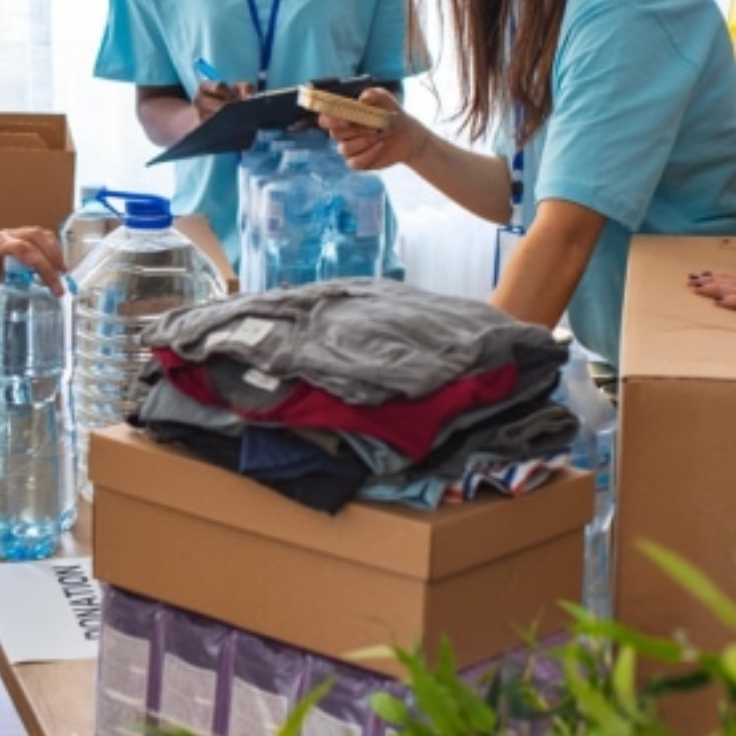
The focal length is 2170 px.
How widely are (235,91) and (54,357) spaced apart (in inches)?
28.7

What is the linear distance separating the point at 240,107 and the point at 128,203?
10.3 inches

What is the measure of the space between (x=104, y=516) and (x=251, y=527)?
0.46 feet

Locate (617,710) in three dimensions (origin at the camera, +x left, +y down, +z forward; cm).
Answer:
(-11, 15, 97)

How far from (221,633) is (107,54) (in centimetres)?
186

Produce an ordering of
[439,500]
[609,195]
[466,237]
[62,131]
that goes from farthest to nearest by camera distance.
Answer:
1. [466,237]
2. [62,131]
3. [609,195]
4. [439,500]

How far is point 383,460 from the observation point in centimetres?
135

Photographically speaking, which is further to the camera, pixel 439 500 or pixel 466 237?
pixel 466 237

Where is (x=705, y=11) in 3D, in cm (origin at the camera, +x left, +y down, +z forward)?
(-33, -35, 212)

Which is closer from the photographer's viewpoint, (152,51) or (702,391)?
(702,391)

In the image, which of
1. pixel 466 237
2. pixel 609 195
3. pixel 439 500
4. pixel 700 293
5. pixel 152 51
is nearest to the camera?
pixel 439 500

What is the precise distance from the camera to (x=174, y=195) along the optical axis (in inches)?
132

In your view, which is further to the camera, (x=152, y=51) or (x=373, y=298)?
(x=152, y=51)

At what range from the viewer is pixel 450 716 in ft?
3.27

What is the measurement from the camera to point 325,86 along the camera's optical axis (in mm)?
2433

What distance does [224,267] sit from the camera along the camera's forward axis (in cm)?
270

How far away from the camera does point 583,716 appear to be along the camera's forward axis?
40.4 inches

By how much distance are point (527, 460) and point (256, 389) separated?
0.18 m

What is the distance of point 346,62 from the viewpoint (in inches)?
124

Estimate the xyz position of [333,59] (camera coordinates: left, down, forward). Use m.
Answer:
(0.05, -0.44, 3.11)

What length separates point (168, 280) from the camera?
7.95 ft

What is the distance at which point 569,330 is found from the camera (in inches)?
90.7

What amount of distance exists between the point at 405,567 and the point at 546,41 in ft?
3.30
